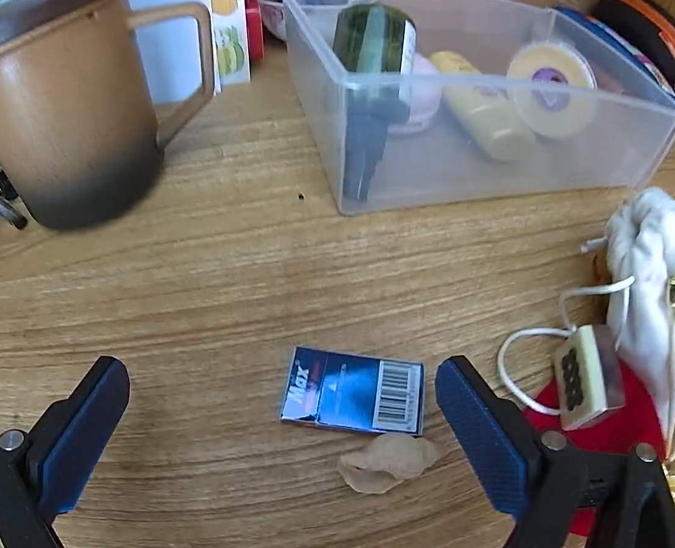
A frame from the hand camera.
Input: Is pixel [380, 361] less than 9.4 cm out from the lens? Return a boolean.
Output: False
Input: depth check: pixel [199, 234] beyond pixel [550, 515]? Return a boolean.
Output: True
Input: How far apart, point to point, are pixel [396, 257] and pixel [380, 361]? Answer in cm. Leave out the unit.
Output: 5.0
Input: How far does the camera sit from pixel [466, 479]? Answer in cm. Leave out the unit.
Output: 10.8
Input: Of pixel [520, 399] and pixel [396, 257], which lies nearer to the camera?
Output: pixel [520, 399]
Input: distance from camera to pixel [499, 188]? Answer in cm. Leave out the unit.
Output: 17.6
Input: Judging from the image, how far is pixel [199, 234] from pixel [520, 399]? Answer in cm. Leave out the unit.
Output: 14.6
